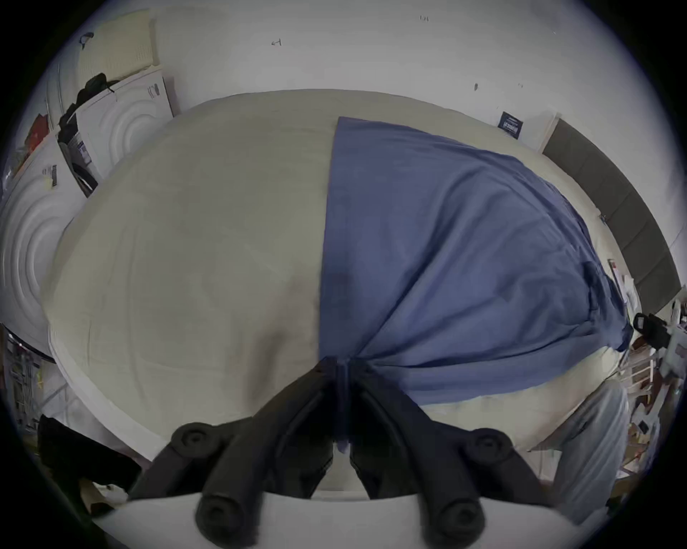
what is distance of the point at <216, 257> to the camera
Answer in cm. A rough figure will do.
17
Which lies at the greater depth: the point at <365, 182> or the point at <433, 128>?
point at <433, 128>
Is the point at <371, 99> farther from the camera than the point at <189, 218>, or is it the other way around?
point at <371, 99>
